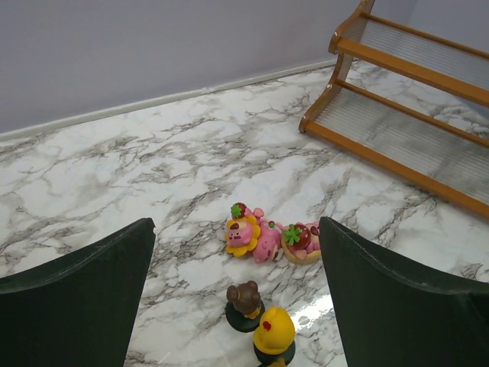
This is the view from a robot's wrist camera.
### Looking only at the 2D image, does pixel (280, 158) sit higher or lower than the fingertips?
higher

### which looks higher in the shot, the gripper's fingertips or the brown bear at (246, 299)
the gripper's fingertips

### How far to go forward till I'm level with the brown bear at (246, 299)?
1.1 in

